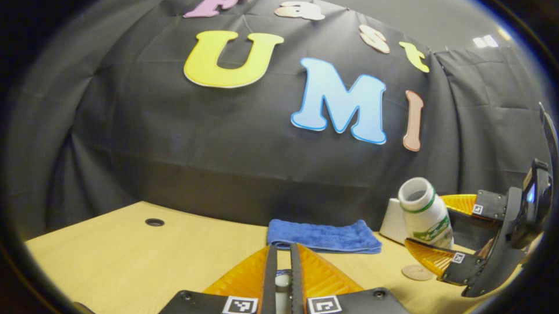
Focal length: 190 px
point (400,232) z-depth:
50.6 cm
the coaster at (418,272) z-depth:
27.1 cm
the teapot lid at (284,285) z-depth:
7.5 cm
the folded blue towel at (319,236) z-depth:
46.8 cm
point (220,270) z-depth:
28.2 cm
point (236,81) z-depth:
56.9 cm
